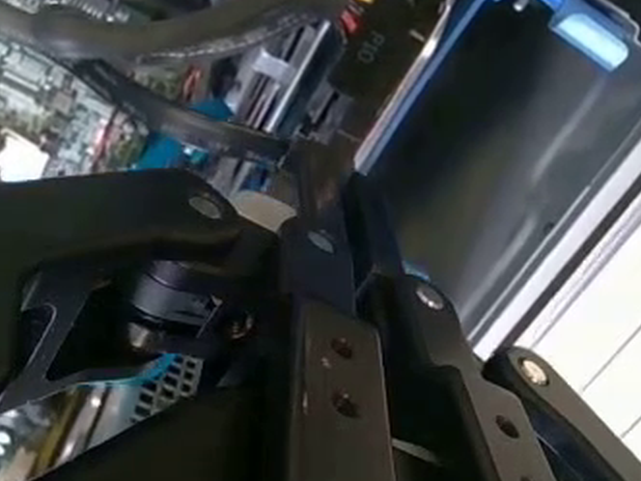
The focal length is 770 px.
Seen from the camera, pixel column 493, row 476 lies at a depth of 85 millimeters.
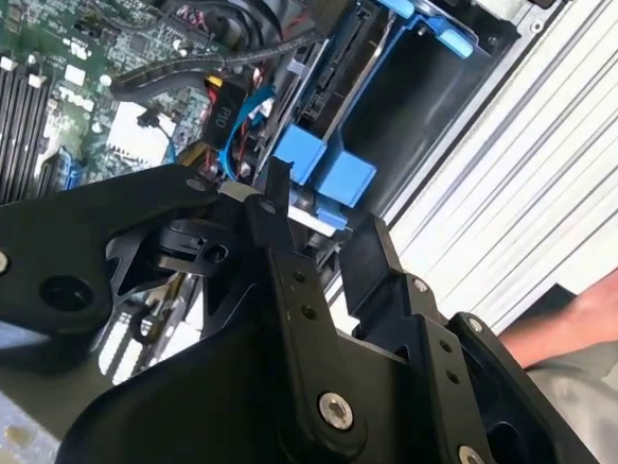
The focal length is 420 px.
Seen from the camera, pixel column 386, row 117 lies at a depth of 282 millimeters.
